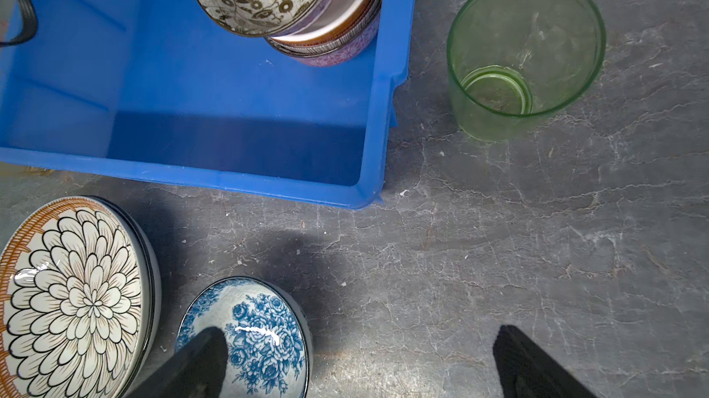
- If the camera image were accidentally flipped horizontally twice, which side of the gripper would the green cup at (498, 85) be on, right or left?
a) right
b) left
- a
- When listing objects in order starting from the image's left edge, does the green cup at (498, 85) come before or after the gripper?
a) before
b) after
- b
